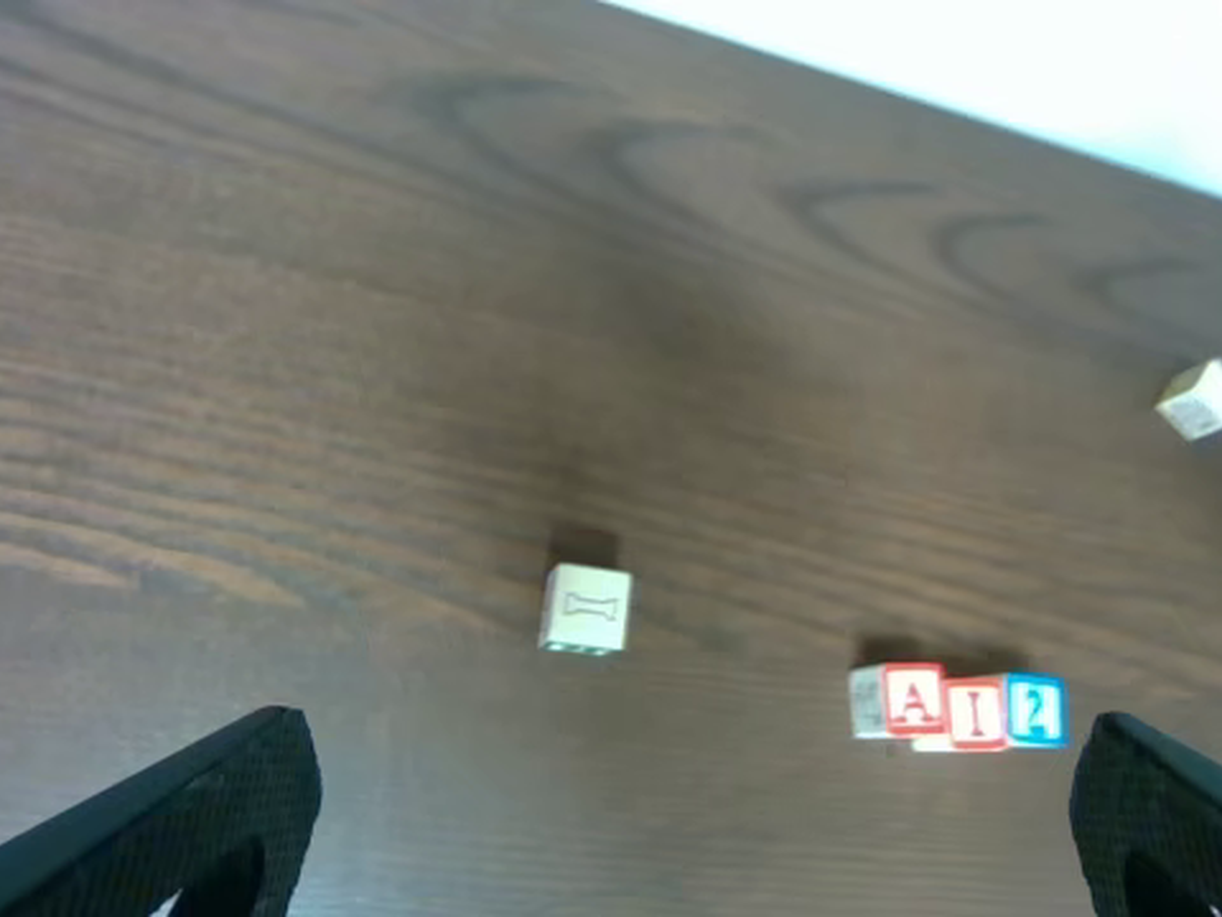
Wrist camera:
In this image, is the cube at (589,589) narrower than 2 cm? Answer: nope
